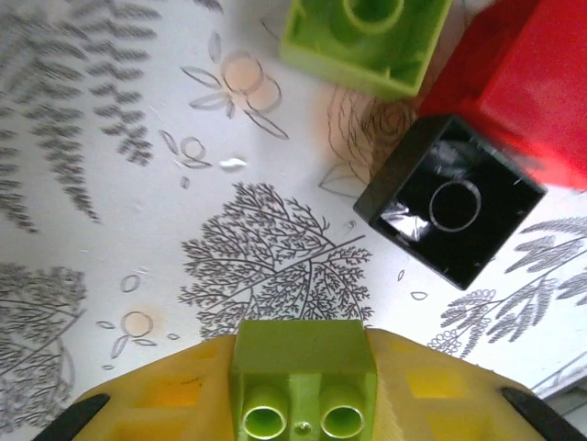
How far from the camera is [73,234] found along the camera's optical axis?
0.10 meters

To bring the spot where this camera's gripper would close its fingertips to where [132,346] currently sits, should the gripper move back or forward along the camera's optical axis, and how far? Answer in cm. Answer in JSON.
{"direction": "forward", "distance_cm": 1.9}

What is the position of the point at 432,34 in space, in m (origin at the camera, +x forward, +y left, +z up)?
(0.075, -0.029, 0.039)

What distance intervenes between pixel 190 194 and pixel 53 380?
0.251 ft

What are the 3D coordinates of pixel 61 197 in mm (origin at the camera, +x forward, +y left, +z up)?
(101, 67, 7)

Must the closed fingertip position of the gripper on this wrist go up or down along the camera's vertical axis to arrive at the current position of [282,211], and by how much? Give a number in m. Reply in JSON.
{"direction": "up", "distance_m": 0.037}

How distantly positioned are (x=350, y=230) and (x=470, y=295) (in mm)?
46

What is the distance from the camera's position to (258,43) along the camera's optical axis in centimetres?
9.5

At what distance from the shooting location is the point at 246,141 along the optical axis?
10.0cm

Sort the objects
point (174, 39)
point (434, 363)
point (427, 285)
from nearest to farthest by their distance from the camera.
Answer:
1. point (434, 363)
2. point (174, 39)
3. point (427, 285)

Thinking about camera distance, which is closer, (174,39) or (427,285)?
(174,39)

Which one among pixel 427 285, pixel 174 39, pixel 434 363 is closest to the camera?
pixel 434 363

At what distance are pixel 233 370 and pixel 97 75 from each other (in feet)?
0.27

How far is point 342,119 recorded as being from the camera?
10.1 cm

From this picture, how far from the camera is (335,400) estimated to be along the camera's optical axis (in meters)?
0.07

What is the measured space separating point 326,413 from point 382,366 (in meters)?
0.01

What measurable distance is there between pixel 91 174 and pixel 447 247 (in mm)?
98

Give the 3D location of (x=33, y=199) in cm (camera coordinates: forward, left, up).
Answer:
(10.0, 7.5, 0.6)

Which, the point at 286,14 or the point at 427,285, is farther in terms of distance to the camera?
the point at 427,285

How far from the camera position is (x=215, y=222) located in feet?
0.34

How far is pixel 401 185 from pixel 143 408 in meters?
0.07

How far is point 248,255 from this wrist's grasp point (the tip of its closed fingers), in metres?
0.03

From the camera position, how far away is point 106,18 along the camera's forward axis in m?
0.09

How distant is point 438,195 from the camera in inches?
3.39

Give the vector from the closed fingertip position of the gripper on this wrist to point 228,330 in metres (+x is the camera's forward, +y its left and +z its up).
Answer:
(0.020, 0.023, 0.000)

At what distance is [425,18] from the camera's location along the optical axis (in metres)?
0.08

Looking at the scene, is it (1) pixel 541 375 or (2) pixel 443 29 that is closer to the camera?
(2) pixel 443 29
